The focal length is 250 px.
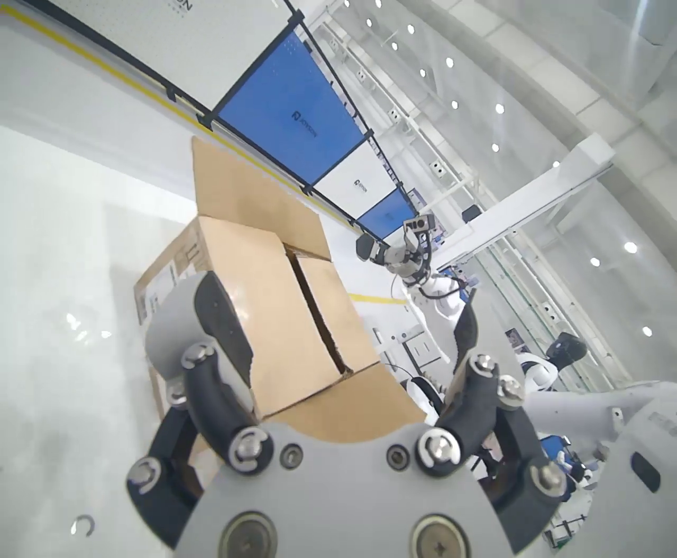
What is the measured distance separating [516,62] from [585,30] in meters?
1.153

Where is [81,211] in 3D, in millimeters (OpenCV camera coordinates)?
(-371, -94, 331)

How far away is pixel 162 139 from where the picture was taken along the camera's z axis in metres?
1.579

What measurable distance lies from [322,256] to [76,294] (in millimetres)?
378

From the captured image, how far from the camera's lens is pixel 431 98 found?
6.003 metres

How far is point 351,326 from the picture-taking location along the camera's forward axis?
0.469m

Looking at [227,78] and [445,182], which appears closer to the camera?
[227,78]

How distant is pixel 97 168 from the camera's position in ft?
1.252

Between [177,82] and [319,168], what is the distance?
1648 millimetres

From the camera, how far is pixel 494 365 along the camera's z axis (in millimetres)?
81

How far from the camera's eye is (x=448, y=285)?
0.563m

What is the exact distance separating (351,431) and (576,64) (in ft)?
20.534

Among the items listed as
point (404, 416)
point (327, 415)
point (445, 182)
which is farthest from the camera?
point (445, 182)

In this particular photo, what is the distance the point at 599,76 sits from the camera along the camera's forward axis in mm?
3424

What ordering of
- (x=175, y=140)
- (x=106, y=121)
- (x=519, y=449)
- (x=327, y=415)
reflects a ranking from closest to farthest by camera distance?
(x=519, y=449)
(x=327, y=415)
(x=106, y=121)
(x=175, y=140)

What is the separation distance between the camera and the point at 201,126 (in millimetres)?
2049

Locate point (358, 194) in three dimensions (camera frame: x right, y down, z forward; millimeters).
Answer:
(206, -1312, 3909)

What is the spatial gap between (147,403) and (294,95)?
8.837 ft

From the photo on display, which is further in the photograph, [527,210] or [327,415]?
[527,210]

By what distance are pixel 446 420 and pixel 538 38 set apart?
656.8 centimetres

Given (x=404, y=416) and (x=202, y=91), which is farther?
(x=202, y=91)

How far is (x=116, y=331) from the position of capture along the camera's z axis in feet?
0.972

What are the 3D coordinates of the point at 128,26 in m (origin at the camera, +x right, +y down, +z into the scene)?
(-1.379, -1.597, 1.402)
